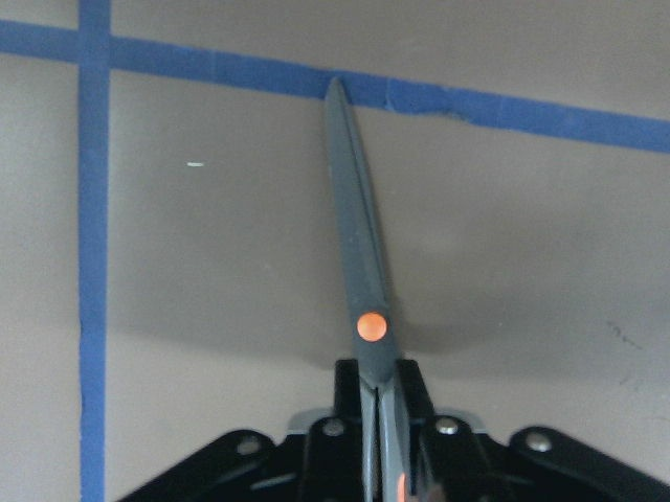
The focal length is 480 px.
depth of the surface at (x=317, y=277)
I'd estimate 170 millimetres.
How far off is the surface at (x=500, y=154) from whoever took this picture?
Somewhere near 159 millimetres.
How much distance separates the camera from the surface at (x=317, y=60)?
The camera is 154 millimetres from the surface at (x=317, y=60).
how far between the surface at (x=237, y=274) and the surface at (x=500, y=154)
The distance is about 98 millimetres.
